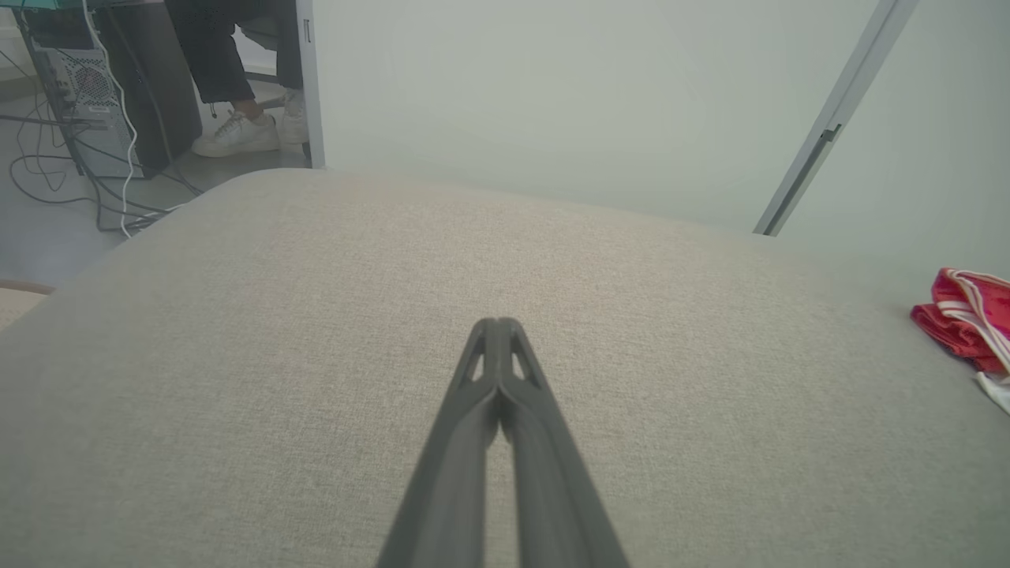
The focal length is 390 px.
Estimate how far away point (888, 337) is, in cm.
35.9
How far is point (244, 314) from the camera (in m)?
0.264
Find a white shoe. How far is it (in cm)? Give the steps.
Position in the image: (243, 135)
Edges: (232, 113), (236, 153)
Size in pixels = sqrt((236 - 232)**2 + (153 - 113)**2) = 40 px
Actual size ~ 14.7 cm
Distance from the camera = focal length * actual size / size in pixels = 390 * 14.7 / 40 = 143.3 cm
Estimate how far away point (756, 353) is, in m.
0.306
